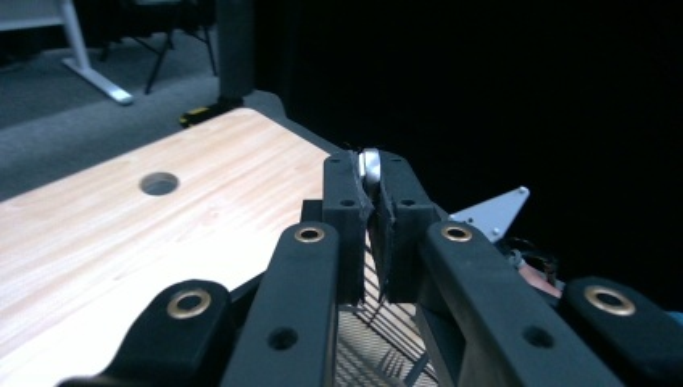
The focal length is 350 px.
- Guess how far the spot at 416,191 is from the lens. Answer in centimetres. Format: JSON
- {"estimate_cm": 9.3}
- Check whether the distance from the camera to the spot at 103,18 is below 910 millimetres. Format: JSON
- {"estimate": false}
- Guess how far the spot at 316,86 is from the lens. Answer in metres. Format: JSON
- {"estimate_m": 1.435}
